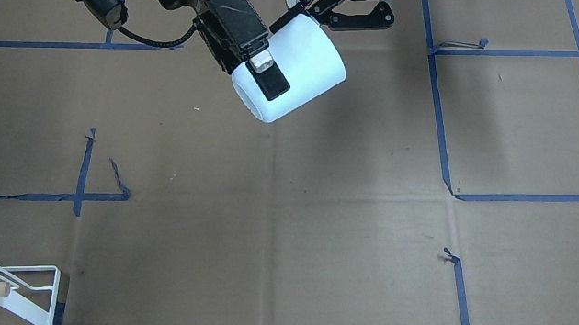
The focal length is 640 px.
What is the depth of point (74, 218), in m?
0.828
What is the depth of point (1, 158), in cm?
86.5
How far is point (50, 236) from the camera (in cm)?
81.7
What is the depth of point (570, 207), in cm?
86.7
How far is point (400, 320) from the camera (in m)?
0.781
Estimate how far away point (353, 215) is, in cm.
84.4
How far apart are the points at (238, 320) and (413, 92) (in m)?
0.404
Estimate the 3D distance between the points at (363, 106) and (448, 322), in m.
0.315
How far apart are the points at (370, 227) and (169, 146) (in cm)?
29.7
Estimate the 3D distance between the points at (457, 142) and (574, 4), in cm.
33.6
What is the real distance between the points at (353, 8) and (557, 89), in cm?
33.5
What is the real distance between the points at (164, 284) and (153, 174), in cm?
14.9
